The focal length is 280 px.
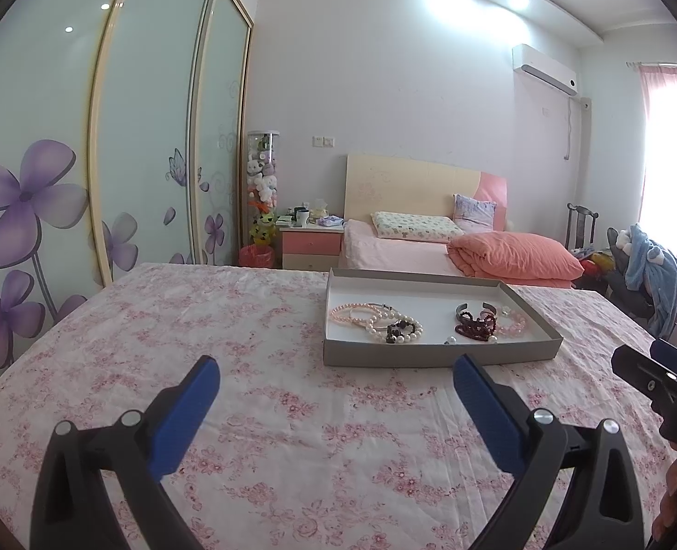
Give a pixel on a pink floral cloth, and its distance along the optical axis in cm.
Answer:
(246,394), 24.6 cm

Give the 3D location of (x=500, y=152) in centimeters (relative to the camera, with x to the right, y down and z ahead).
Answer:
(150.9, -115.2, 215.8)

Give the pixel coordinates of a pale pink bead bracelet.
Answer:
(517, 324)

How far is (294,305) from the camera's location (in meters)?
0.418

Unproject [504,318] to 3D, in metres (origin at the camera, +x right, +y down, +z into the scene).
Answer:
(0.274, 0.071, 0.409)

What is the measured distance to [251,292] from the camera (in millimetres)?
445

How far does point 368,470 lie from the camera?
180 millimetres

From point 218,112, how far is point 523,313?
1983 mm

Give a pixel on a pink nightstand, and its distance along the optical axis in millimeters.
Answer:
[311,244], 2075 millimeters

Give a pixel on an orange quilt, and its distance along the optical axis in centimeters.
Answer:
(514,256), 118.5 centimeters

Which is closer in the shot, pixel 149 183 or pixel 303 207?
pixel 149 183

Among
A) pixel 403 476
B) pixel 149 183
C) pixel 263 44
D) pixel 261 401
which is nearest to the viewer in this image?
pixel 403 476

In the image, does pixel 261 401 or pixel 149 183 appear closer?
pixel 261 401

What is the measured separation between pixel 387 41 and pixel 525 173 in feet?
5.876

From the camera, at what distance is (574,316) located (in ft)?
1.380

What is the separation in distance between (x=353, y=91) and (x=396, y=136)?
1.745ft

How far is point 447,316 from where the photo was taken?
407 mm

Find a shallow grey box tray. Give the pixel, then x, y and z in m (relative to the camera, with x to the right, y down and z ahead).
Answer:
(436,353), at (0.106, 0.084, 0.287)

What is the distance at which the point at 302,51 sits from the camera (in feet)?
5.948

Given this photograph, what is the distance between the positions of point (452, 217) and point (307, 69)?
1.765 meters

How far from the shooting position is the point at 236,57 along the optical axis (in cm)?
160.0

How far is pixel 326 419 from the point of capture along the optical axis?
22.8 cm

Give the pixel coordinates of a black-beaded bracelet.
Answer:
(393, 331)
